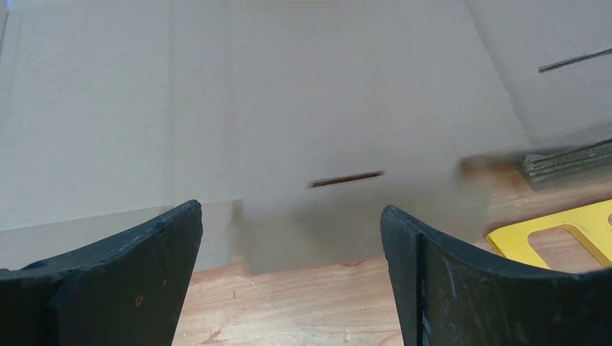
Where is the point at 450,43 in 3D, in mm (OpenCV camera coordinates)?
(155, -134, 322)

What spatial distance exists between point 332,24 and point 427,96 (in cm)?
15.9

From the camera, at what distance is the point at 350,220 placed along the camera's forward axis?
30.8 centimetres

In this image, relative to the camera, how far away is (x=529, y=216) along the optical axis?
258 mm

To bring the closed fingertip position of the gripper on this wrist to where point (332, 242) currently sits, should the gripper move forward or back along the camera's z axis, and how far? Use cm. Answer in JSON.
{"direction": "forward", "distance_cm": 15.7}

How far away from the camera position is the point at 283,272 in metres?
0.312

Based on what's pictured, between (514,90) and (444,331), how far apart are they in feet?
0.924

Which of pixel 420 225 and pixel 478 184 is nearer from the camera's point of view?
pixel 420 225

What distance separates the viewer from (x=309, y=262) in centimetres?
30.7

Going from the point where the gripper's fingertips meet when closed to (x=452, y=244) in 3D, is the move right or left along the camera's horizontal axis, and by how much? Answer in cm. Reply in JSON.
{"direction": "right", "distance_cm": 5.0}

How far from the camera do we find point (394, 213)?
127 mm

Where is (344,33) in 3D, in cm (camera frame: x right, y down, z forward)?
(5.1, -16.7, 37.4)

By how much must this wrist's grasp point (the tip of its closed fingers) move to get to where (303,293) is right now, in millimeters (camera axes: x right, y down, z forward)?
(7, 100, 149)

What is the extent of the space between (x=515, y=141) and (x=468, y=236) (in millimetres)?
93

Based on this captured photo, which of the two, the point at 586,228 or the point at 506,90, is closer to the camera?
the point at 586,228

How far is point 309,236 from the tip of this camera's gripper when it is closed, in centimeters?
17.4

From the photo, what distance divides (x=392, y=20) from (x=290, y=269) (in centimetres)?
30.2

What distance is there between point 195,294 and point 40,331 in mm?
301

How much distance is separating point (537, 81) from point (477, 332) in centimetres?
29.9

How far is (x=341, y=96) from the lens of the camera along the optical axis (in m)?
0.345

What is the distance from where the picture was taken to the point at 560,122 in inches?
10.21

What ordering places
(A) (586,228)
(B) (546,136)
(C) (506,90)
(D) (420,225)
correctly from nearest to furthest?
1. (D) (420,225)
2. (A) (586,228)
3. (B) (546,136)
4. (C) (506,90)

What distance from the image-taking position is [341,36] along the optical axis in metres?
0.373

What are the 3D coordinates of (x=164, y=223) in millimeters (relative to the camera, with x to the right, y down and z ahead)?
(-50, 19, 112)

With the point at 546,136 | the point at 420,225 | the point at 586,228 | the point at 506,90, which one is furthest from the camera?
the point at 506,90

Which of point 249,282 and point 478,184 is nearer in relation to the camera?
point 478,184

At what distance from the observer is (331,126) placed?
0.338 metres
